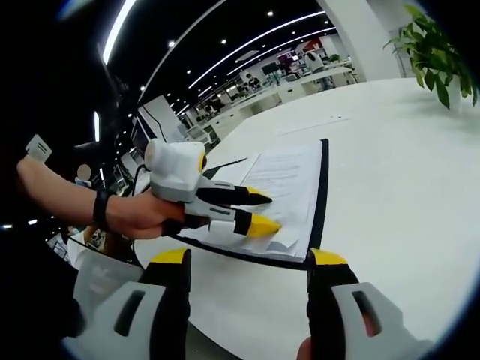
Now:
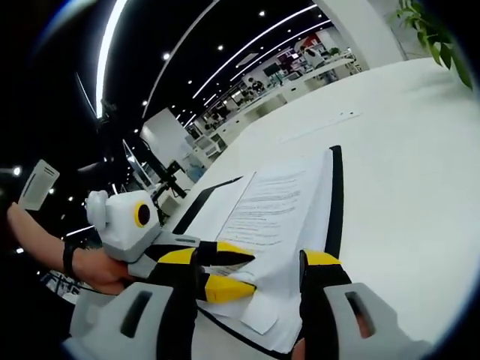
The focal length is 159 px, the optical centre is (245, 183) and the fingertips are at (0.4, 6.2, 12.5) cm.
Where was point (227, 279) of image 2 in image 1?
[259, 217]
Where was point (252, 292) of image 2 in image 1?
[277, 229]
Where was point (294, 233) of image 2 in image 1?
[298, 189]
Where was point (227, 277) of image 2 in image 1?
[259, 215]
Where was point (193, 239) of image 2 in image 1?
[228, 184]
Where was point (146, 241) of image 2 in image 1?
[198, 185]
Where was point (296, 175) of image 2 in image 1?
[295, 156]
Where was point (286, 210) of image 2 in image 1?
[291, 176]
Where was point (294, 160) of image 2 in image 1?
[293, 147]
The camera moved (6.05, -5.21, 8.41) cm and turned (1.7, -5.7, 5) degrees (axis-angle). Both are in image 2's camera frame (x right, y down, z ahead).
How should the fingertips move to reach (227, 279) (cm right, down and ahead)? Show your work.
Match in image 1: (259, 217)
Lens distortion: too large to triangulate
Estimated depth ≈ 13.5 cm
Right of the camera ≈ -1.8 cm
Down from the camera ≈ 9.5 cm
Offset = (right, down, depth) − fingertips = (-1.8, 9.5, 13.5) − (0.4, 6.2, 12.5) = (-2.2, 3.3, 1.0) cm
Between the fingers? no
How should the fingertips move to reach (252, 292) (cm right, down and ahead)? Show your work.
Match in image 1: (277, 229)
Lens distortion: too large to triangulate
Estimated depth ≈ 13.5 cm
Right of the camera ≈ 0.7 cm
Down from the camera ≈ 11.1 cm
Offset = (right, down, depth) − fingertips = (0.7, 11.1, 13.5) − (0.4, 6.2, 12.5) = (0.3, 4.9, 1.0) cm
Between the fingers? no
